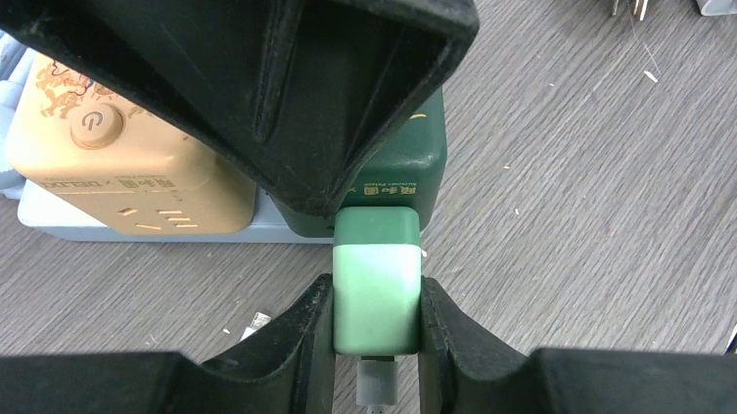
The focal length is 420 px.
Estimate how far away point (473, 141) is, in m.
0.21
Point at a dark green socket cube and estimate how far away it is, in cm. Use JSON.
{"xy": [401, 173], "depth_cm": 11.9}
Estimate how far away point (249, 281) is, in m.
0.19
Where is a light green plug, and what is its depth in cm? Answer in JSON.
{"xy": [375, 230], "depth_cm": 12.8}
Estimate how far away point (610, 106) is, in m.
0.22
